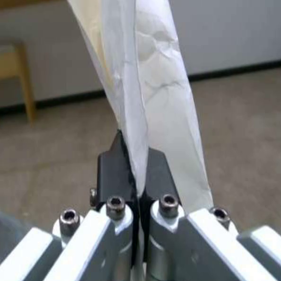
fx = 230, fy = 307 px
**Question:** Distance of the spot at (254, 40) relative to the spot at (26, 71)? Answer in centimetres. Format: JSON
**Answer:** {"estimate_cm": 167.3}

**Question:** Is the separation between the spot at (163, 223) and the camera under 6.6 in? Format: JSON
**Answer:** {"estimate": true}

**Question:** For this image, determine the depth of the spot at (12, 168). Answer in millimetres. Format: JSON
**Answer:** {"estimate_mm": 1070}

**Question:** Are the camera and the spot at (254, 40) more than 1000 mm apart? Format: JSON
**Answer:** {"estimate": true}

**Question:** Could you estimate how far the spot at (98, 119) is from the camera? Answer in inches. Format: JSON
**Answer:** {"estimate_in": 57.4}

